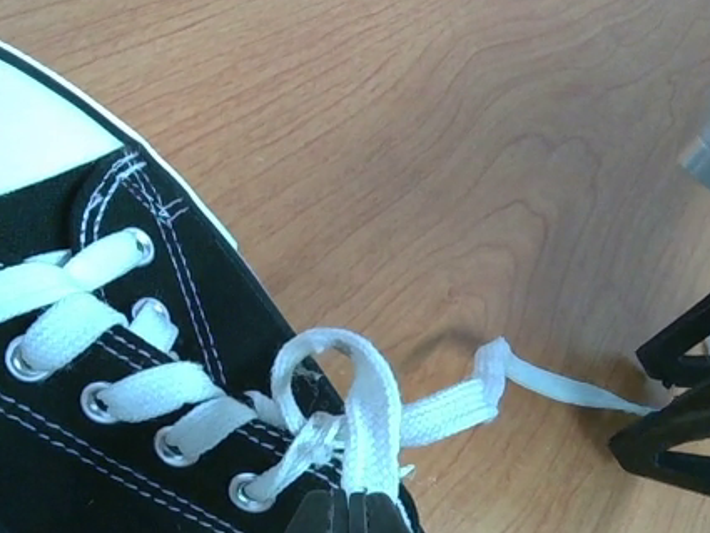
> For the log: distance between pixel [201, 446] and pixel [600, 333] in inches?
about 7.5 inches
> For the log: distance between pixel [659, 340] and pixel [353, 64] in inches?
about 6.3 inches
> For the log: distance between pixel [294, 313] and pixel [400, 271] in inches?
about 1.8 inches
> Give the depth of pixel [600, 333] relative to the camera. Measure in inches.
about 10.4 inches
> At what distance from the camera does pixel [659, 340] appear in inches?
about 9.8 inches
